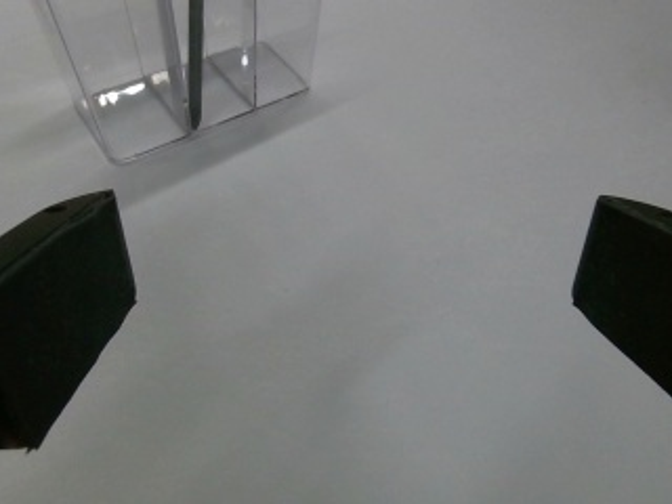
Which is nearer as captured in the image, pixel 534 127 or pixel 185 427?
pixel 185 427

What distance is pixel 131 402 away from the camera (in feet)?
0.567

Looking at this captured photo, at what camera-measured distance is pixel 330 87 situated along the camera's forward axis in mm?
290

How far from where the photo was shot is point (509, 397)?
7.69 inches

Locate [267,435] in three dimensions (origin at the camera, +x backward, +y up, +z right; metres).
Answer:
(-0.173, -0.070, -0.026)

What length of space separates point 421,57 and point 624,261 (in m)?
0.281

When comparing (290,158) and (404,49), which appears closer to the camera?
(290,158)

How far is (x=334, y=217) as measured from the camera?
234 millimetres

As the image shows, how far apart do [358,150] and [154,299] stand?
13.8 cm

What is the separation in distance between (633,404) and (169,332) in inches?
8.04

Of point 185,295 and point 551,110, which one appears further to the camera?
point 551,110

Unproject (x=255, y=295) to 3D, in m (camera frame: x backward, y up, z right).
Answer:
(-0.205, -0.019, -0.037)

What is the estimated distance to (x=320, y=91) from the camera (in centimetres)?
28.7

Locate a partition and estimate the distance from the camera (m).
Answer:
[194,64], 0.214 m

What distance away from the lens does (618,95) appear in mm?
331

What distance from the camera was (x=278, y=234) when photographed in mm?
224

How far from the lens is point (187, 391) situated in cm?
17.8

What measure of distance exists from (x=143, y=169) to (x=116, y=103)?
0.122 ft
